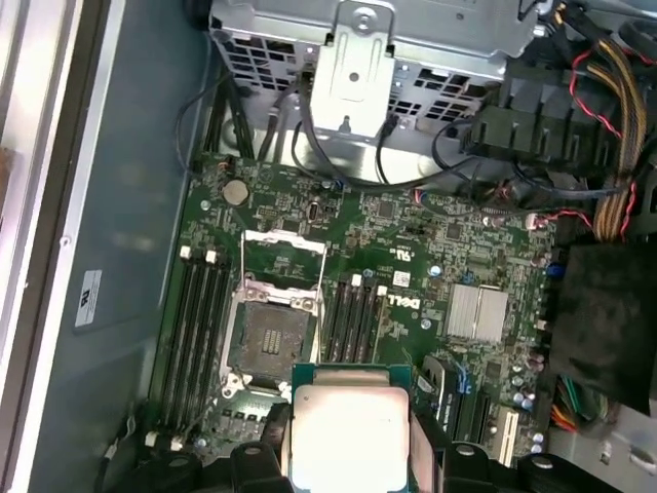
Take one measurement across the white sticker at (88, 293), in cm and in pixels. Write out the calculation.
Real size: about 3.1 cm
Edges: (83, 326), (93, 271)
Size in pixels = sqrt((93 - 83)^2 + (326 - 271)^2) = 56 px
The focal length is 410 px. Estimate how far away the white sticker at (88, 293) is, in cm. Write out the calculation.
Distance = focal length * real size / size in pixels = 410 * 3.1 / 56 = 22.7 cm
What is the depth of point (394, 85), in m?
0.293
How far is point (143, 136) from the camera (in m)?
0.247
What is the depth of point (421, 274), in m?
0.334
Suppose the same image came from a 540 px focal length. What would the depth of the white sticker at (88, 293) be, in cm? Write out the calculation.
Distance = focal length * real size / size in pixels = 540 * 3.1 / 56 = 29.9 cm
